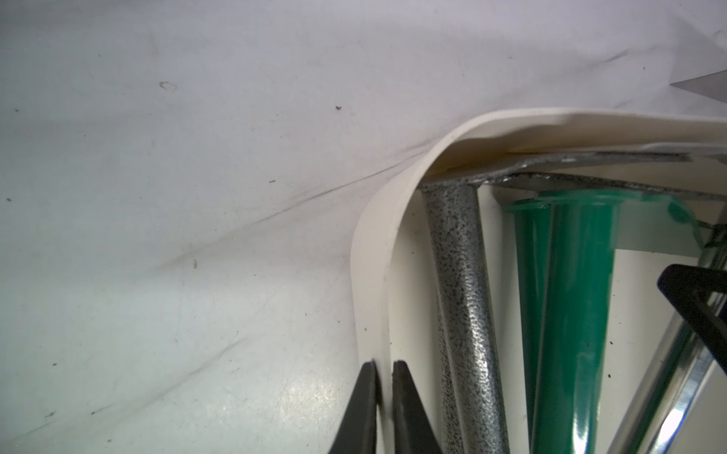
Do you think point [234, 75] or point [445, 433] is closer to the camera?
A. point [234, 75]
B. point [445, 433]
A
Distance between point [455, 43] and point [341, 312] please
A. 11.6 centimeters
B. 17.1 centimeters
B
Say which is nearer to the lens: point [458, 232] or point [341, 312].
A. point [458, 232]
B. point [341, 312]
A
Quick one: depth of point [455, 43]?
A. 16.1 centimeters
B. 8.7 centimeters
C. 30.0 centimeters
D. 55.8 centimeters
A
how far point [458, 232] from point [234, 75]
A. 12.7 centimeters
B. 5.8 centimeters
A
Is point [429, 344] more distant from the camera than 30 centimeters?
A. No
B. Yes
A
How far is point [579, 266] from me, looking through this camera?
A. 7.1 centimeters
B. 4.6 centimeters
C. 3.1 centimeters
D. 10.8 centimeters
D
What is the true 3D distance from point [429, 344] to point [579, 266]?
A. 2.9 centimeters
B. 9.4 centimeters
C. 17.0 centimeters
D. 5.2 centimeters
B
